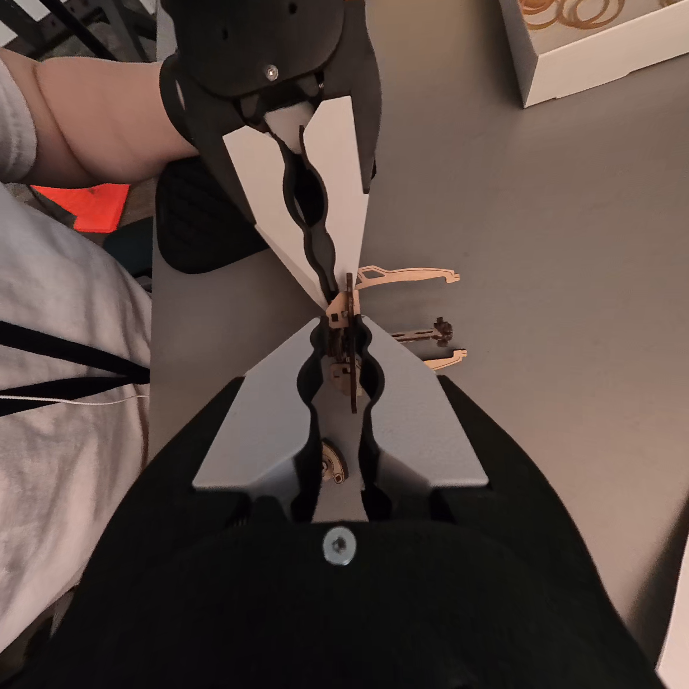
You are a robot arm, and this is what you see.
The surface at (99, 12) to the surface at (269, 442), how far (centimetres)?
166.1 cm

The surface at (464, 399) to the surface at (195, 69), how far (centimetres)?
17.4 cm

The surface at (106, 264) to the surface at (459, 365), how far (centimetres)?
31.2 cm

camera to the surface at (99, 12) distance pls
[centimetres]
97.2 cm

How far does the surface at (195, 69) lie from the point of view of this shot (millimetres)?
126 mm

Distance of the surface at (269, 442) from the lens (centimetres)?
7.3 cm

